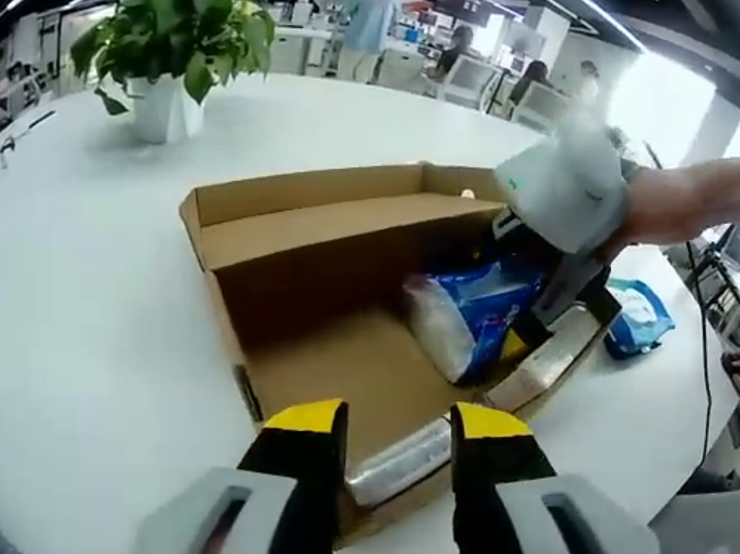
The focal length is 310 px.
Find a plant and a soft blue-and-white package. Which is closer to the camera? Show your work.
Plant: at (202, 30), depth ≈ 28.6 cm
Soft blue-and-white package: at (463, 311), depth ≈ 23.5 cm
Depths: 23.5 < 28.6
Closer to the camera: soft blue-and-white package
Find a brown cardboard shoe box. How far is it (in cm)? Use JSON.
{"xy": [307, 255], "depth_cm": 19.1}
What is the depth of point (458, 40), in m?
2.108
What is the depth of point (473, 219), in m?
0.276
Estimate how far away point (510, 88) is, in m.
2.769
